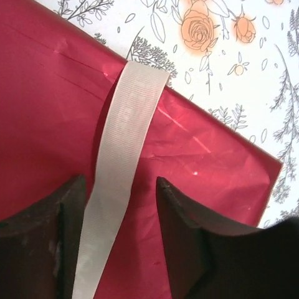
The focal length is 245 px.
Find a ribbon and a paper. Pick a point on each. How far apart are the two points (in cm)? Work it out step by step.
Ribbon: at (126, 137), depth ≈ 13.9 cm
Paper: at (14, 112), depth ≈ 12.6 cm
Difference in the image plane ≈ 6.0 cm
Depth difference = 13.9 − 12.6 = 1.3 cm
Distance = √(difference in the image plane² + depth difference²) = √(6.0² + 1.3²) = 6.1 cm
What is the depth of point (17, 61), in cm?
12.3
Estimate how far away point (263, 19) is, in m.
0.18
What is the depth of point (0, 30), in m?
0.12
